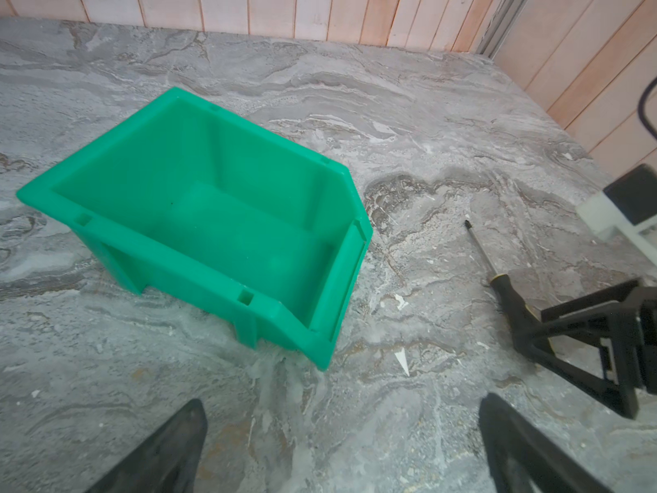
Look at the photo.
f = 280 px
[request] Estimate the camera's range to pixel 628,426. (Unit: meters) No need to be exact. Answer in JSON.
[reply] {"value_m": 0.23}
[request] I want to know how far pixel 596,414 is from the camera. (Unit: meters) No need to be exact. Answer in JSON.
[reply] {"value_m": 0.23}
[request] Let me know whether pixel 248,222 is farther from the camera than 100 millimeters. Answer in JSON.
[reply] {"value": true}
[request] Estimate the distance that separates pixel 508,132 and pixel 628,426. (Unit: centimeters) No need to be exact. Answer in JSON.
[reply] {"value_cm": 40}
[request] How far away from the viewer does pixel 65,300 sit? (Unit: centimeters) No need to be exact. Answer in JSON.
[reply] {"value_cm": 20}
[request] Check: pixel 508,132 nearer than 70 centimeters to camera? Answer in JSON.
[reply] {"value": true}
